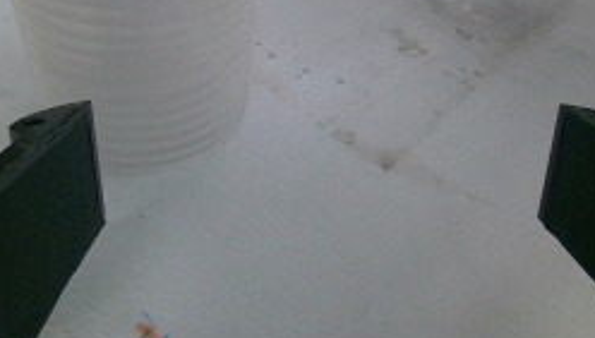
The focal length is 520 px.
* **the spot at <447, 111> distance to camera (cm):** 19.9
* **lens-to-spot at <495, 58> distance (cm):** 22.9
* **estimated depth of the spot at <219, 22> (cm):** 13.9
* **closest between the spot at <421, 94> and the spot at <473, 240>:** spot at <473, 240>
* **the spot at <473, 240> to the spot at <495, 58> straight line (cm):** 10.5
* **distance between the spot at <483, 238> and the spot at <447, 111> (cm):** 5.8
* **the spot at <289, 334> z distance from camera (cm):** 13.2
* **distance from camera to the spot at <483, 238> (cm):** 16.1
